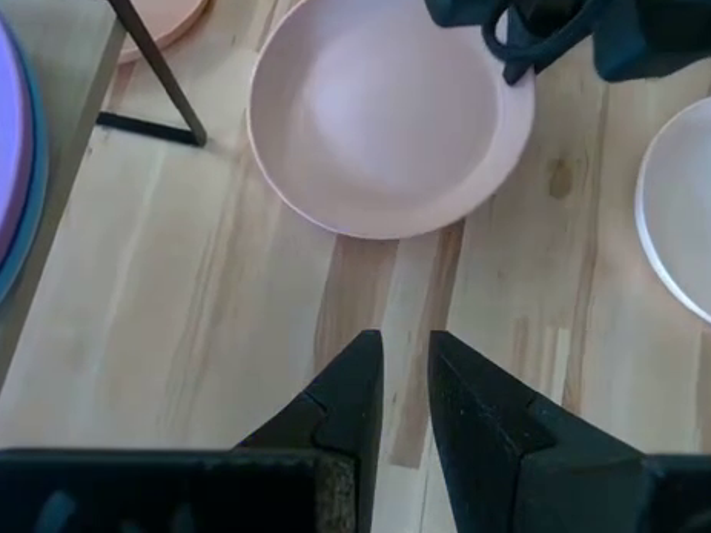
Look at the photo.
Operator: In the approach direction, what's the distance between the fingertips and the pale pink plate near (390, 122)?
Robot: around 28.0 cm
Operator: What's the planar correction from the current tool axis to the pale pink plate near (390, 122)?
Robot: right: 0.7 cm, up: 3.1 cm
